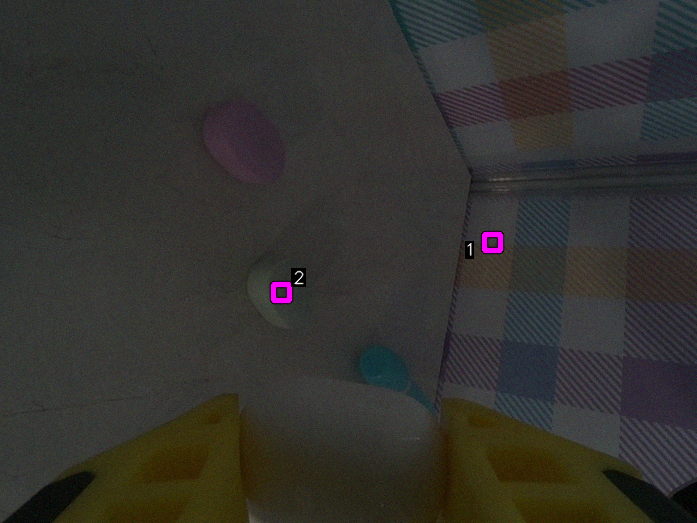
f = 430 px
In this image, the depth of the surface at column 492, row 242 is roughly 80.3 cm.
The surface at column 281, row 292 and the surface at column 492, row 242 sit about 60.2 cm from each other.
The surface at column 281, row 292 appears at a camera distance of 30.0 cm.
